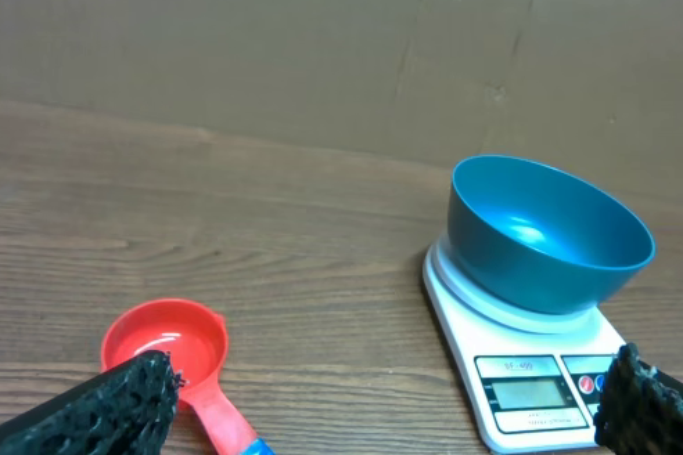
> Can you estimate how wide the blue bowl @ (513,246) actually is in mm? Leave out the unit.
135
